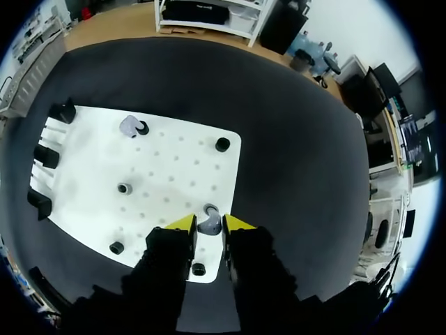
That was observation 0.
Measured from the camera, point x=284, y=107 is 18.4 cm away.
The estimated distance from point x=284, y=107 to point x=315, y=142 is 7.0 cm.
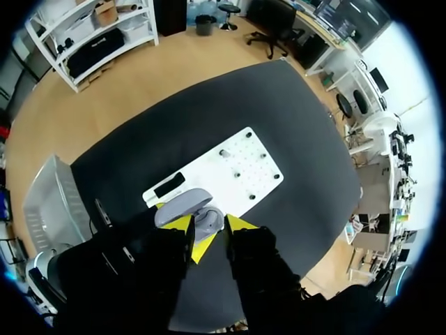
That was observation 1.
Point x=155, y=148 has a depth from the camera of 31.7 cm.
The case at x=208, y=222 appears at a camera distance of 10.7 cm.
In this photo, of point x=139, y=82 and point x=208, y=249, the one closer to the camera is point x=208, y=249.
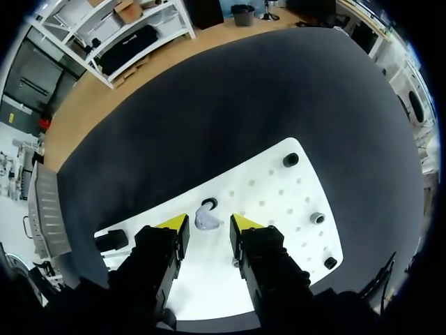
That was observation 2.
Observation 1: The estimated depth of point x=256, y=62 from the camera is 139.3 cm.
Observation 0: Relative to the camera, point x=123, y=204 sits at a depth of 11.7 cm.
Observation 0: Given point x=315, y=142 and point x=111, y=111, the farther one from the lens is point x=315, y=142.
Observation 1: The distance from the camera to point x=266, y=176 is 33.4 cm.
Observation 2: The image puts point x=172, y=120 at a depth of 16.2 cm.
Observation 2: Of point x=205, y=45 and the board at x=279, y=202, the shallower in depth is the board at x=279, y=202.
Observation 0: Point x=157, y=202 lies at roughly 12.4 cm from the camera.
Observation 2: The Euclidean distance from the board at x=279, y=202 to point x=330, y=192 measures 6.1 cm.
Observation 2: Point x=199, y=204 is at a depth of 13.3 cm.
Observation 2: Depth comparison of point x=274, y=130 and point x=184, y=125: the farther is point x=184, y=125.
